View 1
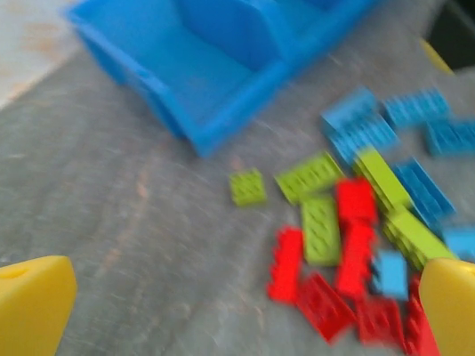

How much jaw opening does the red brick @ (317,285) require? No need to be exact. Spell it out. Thirty-four millimetres
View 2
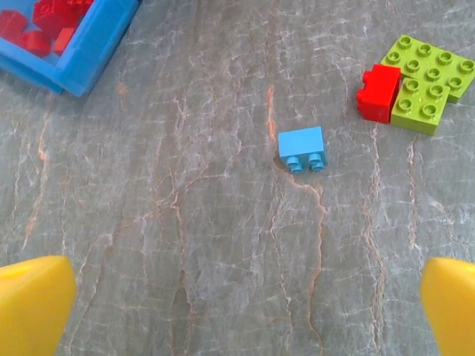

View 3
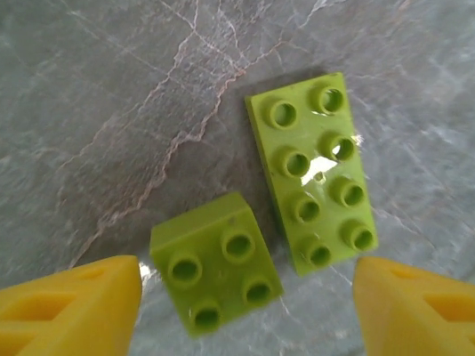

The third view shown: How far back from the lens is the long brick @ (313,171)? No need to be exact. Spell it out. One hundred thirteen millimetres
